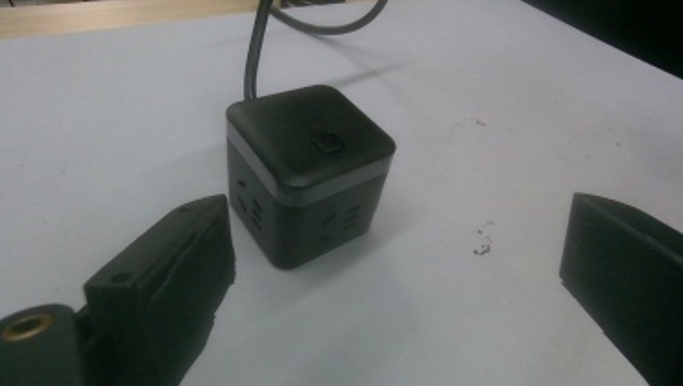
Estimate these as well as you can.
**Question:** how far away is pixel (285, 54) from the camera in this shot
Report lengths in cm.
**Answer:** 33.4 cm.

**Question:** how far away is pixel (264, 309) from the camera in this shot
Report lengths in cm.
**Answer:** 17.6 cm.

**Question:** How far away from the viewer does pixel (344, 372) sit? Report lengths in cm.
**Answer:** 16.3 cm.

